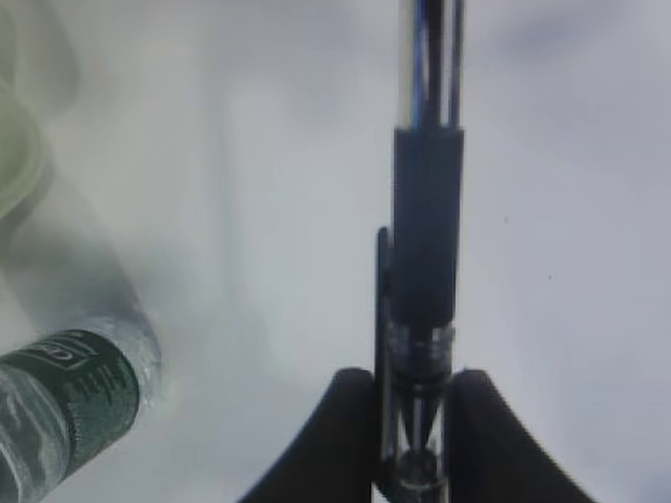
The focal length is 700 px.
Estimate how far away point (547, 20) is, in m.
0.31
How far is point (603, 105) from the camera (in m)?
0.31
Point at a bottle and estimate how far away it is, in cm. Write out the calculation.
Position in the image: (32, 413)
Endpoints: (9, 353), (63, 479)
Size in the image = sqrt((63 - 9)**2 + (479 - 353)**2) = 137 px
True size ~ 5.7 cm
Depth = focal length * true size / size in the image = 700 * 5.7 / 137 = 29.1 cm
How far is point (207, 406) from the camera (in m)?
0.36
